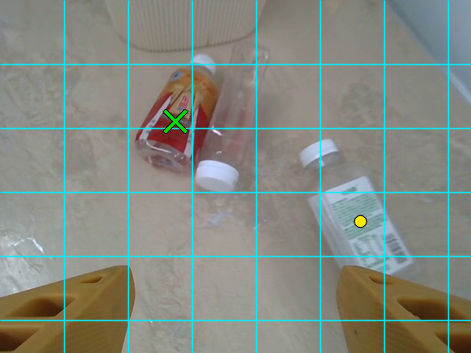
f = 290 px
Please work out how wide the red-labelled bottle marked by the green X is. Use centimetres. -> Looks like 5.5 cm.
